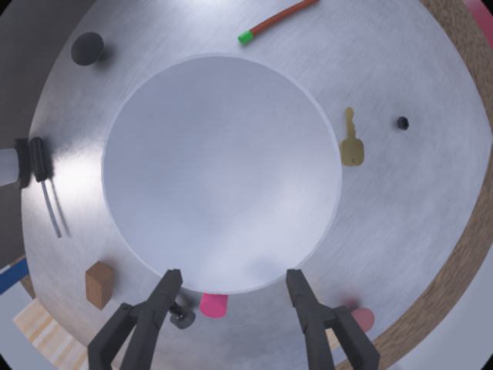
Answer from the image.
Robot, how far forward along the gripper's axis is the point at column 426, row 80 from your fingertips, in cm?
5
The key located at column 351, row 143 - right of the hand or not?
Yes.
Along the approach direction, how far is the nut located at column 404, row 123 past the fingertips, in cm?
5
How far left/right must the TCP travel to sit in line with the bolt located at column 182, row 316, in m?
left 0.06
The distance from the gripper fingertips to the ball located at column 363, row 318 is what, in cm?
20
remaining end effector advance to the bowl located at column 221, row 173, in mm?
48
